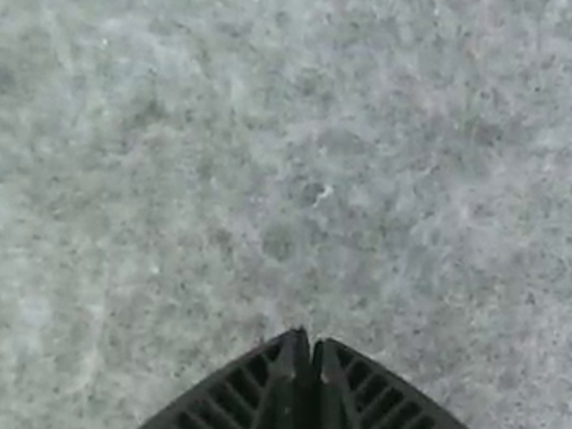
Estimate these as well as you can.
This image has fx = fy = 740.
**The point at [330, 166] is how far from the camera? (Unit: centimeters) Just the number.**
14.0

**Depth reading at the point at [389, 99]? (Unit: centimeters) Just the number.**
14.2

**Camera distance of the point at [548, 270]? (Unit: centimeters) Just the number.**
14.0

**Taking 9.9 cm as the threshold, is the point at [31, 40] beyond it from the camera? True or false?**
True.

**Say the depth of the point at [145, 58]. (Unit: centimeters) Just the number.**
14.1

